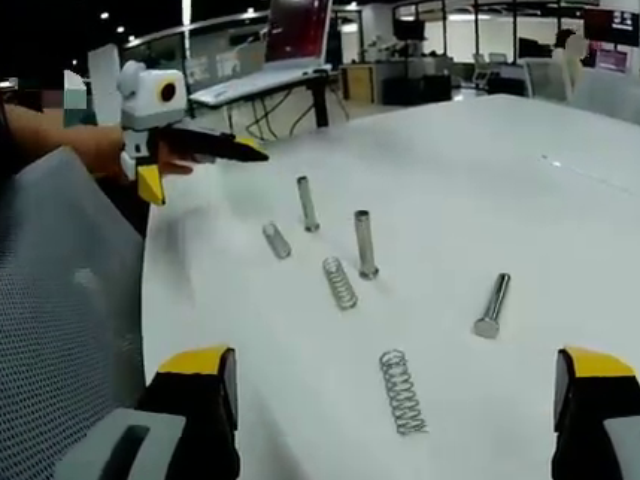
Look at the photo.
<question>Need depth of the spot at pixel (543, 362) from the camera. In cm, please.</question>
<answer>14.7</answer>
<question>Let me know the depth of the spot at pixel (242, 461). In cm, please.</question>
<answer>14.1</answer>
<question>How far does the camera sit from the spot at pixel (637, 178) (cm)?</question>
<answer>29.4</answer>
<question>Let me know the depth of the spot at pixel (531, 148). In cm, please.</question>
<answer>44.6</answer>
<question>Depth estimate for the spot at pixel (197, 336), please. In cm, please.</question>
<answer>23.1</answer>
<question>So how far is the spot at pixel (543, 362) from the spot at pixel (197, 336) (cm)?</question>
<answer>24.5</answer>
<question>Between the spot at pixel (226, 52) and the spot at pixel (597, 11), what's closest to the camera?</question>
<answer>spot at pixel (597, 11)</answer>
